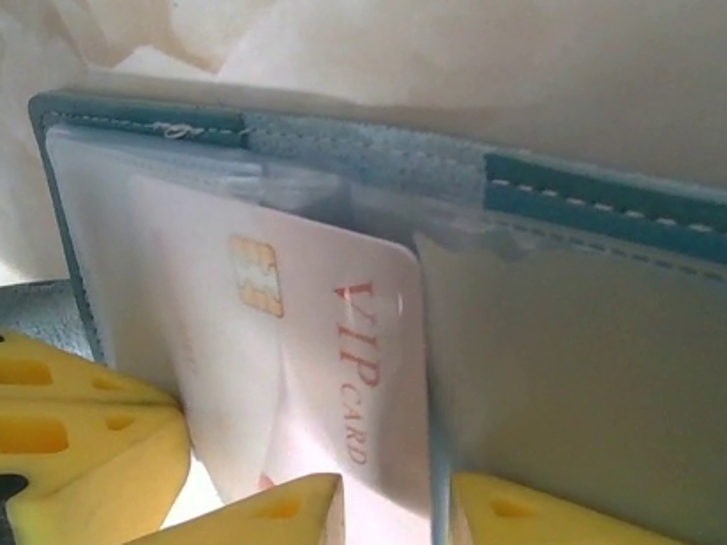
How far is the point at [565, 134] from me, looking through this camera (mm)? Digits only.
72

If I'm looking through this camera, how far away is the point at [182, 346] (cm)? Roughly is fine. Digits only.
12

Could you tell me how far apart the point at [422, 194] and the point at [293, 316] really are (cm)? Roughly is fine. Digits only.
3

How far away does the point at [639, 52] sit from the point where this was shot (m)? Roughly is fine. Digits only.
0.06

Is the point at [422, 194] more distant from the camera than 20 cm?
no

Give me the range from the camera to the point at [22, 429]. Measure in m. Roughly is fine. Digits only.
0.11

